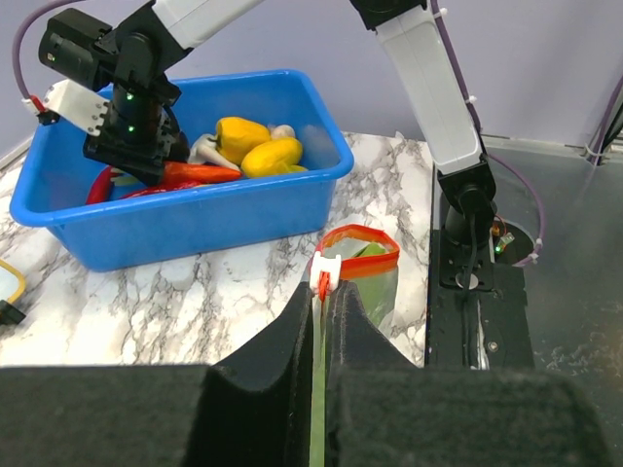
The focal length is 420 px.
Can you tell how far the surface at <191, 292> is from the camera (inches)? Around 21.6 inches
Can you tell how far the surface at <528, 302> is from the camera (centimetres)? Around 51.9 centimetres
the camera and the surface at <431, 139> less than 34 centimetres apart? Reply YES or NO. NO
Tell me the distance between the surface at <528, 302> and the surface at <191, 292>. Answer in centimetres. Around 43.2 centimetres
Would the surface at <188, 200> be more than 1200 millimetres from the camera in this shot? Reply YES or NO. NO
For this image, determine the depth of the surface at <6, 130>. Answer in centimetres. Around 77.9 centimetres
